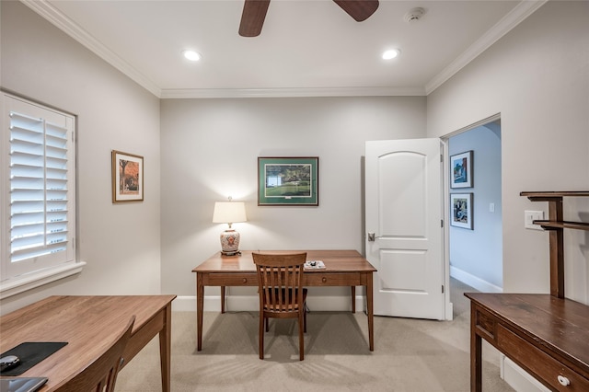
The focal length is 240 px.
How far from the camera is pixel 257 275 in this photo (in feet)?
6.90

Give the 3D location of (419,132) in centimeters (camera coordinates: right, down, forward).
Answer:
(154, -78, 299)

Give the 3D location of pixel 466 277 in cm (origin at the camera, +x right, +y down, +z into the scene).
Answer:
(267, 127, 377)

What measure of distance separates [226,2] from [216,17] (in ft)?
0.62

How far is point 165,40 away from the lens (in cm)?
204

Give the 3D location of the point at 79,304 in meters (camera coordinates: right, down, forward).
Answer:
(-1.34, 0.67, 1.50)

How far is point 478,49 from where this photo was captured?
2.08 meters

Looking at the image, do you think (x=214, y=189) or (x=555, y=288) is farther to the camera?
(x=214, y=189)

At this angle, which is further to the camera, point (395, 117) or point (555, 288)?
point (395, 117)

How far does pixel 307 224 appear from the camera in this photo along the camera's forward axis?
2996mm

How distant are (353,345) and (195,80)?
3.20m

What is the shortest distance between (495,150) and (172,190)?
4.23 metres

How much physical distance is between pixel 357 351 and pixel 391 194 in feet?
5.31

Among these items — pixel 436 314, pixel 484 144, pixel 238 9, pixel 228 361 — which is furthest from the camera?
pixel 484 144

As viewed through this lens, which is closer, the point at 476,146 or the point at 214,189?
the point at 214,189

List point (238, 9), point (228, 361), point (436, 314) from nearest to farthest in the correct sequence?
point (238, 9) → point (228, 361) → point (436, 314)

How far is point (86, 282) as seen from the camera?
1.97 metres

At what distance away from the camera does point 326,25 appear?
184 centimetres

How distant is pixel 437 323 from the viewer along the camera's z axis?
103 inches

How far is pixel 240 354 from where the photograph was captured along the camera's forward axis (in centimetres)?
213

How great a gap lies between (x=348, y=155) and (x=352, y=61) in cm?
103

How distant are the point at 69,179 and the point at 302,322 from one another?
212 cm

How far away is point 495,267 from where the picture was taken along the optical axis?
3230 mm
